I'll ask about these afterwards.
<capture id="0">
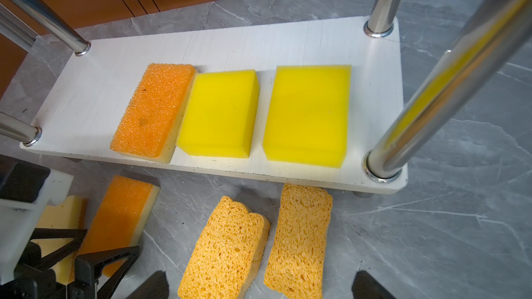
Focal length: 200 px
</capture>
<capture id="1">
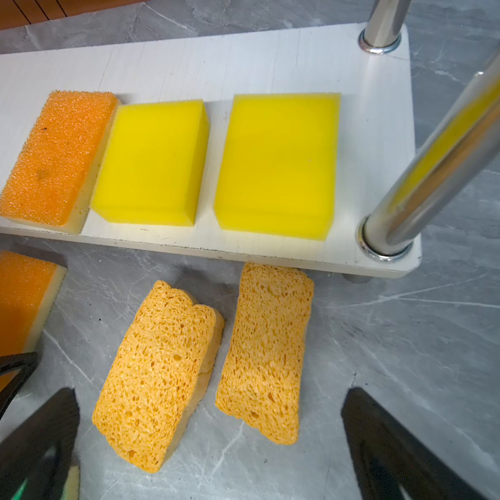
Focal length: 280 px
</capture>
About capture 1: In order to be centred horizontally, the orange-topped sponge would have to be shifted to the right.
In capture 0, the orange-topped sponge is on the left.
